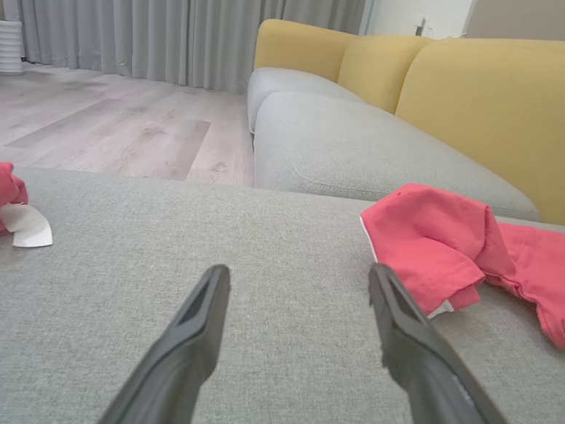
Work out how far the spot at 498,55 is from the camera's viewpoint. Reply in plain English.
I'd estimate 3.4 ft.
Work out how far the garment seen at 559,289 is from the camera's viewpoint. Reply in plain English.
I'd estimate 0.8 ft.
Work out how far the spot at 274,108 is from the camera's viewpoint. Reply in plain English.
I'd estimate 4.2 ft.
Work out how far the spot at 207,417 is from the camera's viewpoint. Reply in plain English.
I'd estimate 0.5 ft.
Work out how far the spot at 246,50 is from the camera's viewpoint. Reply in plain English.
I'd estimate 11.6 ft.
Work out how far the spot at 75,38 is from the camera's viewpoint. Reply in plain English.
I'd estimate 11.0 ft.
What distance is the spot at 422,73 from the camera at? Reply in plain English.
It's 4.8 ft away.
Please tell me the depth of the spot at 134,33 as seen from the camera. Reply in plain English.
Roughly 11.1 ft.
